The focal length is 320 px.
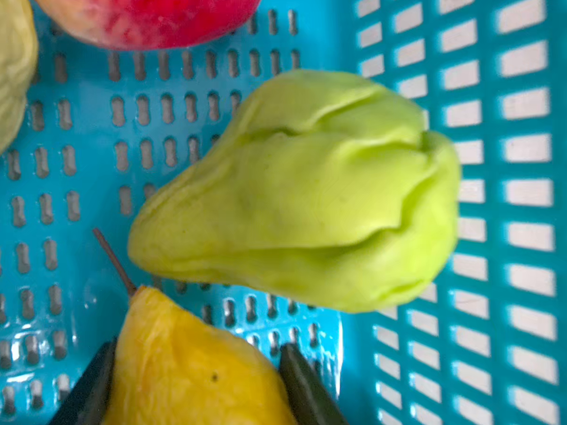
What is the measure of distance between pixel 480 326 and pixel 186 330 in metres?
0.087

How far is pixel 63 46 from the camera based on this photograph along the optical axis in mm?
90

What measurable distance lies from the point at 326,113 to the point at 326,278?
36 mm

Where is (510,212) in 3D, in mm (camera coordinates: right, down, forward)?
(58, -1, 104)

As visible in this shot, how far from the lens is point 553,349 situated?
0.103m

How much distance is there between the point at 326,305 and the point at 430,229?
2.8 cm

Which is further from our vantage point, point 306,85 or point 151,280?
point 151,280

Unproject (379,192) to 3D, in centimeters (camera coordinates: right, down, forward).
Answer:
(1.9, -0.4, 7.3)

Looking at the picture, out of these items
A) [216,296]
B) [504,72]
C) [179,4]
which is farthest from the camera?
[216,296]

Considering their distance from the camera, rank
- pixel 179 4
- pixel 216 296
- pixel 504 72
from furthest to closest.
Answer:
pixel 216 296, pixel 504 72, pixel 179 4

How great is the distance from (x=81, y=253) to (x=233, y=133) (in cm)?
6.7

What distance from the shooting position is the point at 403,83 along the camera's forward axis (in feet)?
0.386

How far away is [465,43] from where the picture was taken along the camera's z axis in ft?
0.338

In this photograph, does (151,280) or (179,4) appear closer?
(179,4)

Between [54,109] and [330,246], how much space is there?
9.7cm

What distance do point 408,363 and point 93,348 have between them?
0.372 ft

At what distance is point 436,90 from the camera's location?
0.364 feet

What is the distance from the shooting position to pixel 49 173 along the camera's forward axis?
93 mm

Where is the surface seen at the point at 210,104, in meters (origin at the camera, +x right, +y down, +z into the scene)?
(-0.028, -0.039, 0.117)

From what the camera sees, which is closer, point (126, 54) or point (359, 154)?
point (359, 154)

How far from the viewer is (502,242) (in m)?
0.106

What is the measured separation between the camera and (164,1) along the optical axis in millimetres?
70

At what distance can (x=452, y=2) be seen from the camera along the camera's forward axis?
0.338 feet
